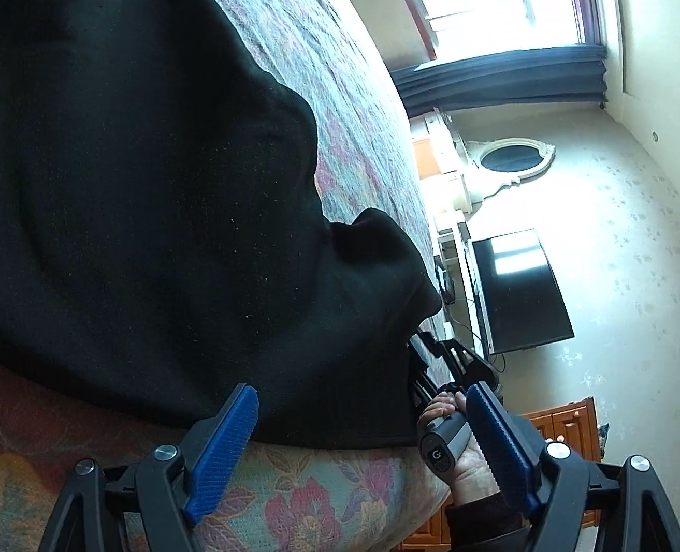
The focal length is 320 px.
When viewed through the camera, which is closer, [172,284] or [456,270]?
[172,284]

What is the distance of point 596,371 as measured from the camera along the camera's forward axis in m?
1.47

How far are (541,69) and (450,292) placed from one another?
2663 mm

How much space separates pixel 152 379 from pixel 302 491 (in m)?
0.11

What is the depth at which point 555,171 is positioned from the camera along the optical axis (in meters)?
2.36

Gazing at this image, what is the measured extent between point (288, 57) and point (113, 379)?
1.115 feet

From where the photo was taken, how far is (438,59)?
8.490 ft

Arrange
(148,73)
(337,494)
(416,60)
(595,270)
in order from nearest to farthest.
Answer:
(148,73)
(337,494)
(595,270)
(416,60)

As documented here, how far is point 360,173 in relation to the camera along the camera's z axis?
419mm

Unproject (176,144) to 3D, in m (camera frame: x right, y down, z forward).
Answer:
(-0.076, -0.062, 0.126)

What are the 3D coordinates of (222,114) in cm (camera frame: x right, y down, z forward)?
(-6.5, -9.0, 15.1)

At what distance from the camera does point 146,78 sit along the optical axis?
0.356 feet

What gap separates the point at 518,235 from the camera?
79.82 inches

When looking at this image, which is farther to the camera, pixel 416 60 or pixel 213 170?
pixel 416 60

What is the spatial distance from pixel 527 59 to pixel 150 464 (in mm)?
3648

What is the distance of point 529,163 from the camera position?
251.2 cm

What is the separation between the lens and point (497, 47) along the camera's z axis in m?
2.34
